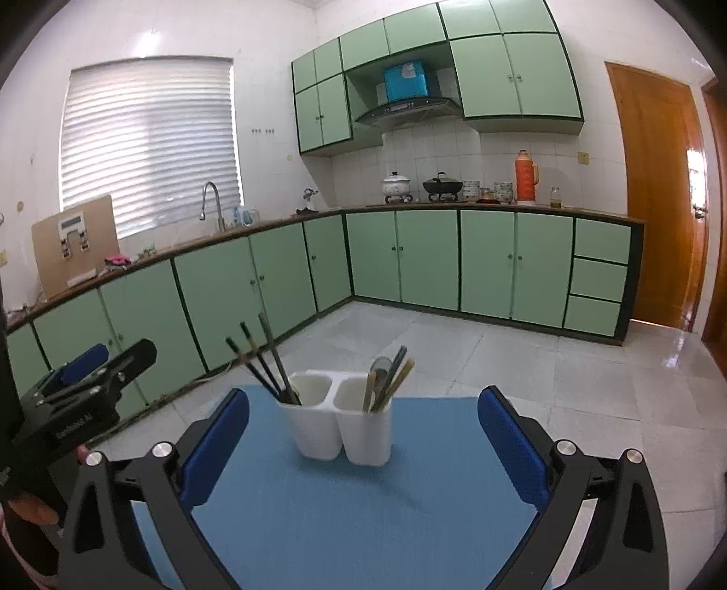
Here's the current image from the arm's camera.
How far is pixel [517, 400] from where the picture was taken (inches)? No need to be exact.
42
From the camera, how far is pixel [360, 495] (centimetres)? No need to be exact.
31
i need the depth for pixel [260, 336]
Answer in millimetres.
1692
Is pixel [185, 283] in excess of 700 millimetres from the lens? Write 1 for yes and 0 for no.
1
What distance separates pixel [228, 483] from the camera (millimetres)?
322
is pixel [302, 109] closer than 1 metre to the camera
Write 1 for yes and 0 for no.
0
